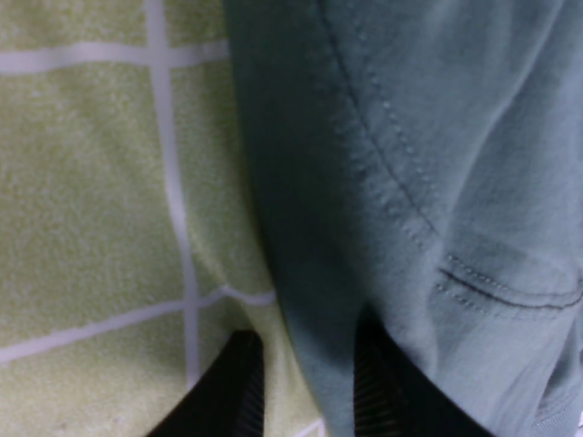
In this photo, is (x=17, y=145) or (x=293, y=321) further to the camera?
(x=293, y=321)

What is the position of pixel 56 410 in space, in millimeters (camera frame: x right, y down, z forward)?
(-47, 38, 109)

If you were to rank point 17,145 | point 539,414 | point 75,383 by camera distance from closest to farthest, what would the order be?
point 17,145 < point 75,383 < point 539,414

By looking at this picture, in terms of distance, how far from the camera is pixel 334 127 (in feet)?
0.34

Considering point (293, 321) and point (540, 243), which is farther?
point (540, 243)

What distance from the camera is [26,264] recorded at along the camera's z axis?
9.3 centimetres

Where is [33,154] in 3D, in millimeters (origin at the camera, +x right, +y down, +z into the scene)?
(-40, -10, 86)

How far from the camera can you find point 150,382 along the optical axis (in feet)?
0.39

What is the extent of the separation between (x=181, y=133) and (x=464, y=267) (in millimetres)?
82

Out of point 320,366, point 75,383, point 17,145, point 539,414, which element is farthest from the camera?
point 539,414

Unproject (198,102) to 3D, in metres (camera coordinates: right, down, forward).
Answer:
(-0.016, -0.020, 0.095)

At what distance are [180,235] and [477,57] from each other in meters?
0.07

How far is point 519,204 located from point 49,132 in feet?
0.36

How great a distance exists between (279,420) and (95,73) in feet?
0.33

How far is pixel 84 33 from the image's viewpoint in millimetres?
82

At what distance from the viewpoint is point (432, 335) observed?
0.476 feet

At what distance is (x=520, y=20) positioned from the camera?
0.12m

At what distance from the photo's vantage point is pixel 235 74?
96 millimetres

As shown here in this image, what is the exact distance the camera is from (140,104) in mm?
91

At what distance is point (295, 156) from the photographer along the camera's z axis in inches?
4.14

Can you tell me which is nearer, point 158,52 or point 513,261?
point 158,52
